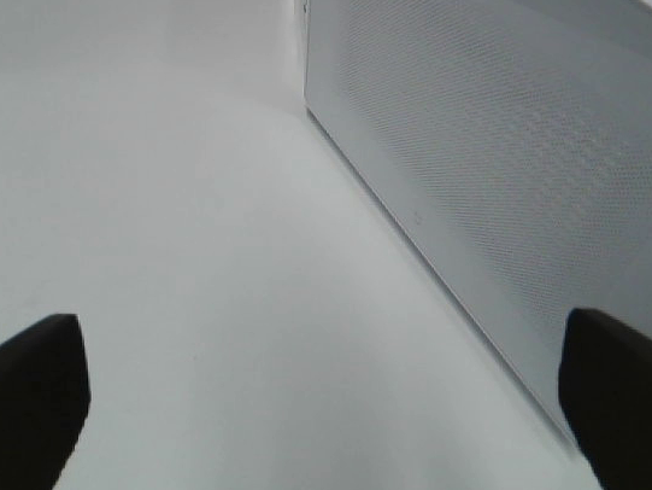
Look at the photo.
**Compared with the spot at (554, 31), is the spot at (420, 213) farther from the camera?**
Yes

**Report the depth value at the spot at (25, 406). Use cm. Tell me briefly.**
I'd estimate 10.0 cm.

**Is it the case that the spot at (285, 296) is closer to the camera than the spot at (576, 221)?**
No

